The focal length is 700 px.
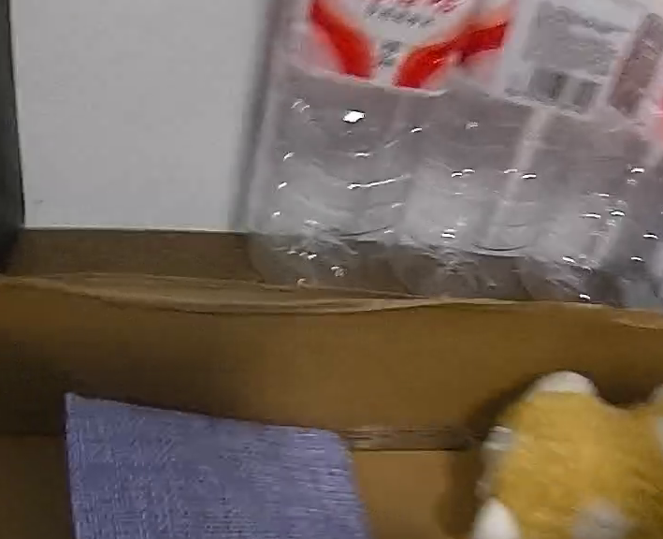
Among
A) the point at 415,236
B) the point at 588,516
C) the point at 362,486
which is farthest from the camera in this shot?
the point at 415,236

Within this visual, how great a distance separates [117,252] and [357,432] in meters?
0.14

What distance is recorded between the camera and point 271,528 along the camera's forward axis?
19.8 cm

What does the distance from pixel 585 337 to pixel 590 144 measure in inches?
3.18

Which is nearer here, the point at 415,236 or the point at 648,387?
the point at 648,387

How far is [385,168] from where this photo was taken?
0.26 m

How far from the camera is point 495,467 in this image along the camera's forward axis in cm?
21.3

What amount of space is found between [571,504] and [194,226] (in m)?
0.22

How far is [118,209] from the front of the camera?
32.3 centimetres

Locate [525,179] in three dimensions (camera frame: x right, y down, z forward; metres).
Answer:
(0.078, -0.038, 0.275)

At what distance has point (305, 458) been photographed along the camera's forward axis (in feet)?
0.73

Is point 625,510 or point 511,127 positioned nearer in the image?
point 625,510

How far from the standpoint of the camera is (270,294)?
203 mm

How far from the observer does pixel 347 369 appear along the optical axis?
223mm

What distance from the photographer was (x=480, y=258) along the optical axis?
0.33m

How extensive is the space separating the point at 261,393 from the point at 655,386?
0.16m

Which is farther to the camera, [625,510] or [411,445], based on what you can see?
[411,445]

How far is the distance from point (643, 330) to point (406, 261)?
0.391 ft

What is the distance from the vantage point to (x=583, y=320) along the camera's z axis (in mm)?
227

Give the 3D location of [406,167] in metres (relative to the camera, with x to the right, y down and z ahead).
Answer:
(0.029, -0.039, 0.265)

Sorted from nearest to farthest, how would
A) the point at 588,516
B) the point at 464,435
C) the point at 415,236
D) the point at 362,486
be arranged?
the point at 588,516
the point at 362,486
the point at 464,435
the point at 415,236

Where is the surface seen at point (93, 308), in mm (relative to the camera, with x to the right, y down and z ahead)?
(-66, 10, 189)

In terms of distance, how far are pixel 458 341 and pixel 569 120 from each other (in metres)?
0.10
